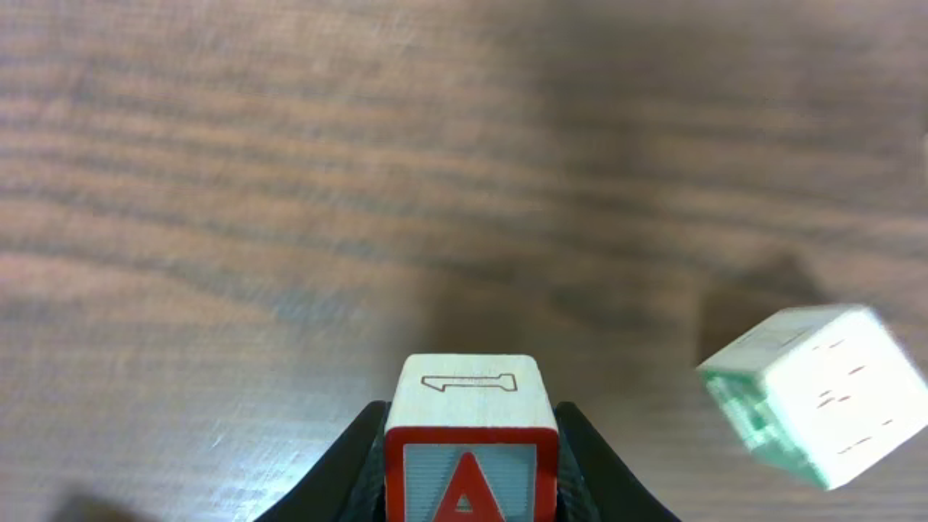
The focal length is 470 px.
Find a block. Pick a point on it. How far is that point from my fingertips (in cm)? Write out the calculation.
Where the fingertips would meet: at (462, 427), depth ≈ 9.5 cm
Block: at (471, 427), depth ≈ 8.0 cm
Forward = object depth − fingertip depth = 8.0 − 9.5 = -1.5 cm
Right of the fingertips ≈ 0.2 cm
Down from the fingertips ≈ -0.6 cm
Distance = √(forward² + right² + down²) = √((-1.5)² + 0.2² + (-0.6)²) = 1.6 cm
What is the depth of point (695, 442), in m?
0.133
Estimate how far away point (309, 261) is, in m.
0.139
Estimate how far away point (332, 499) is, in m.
0.059
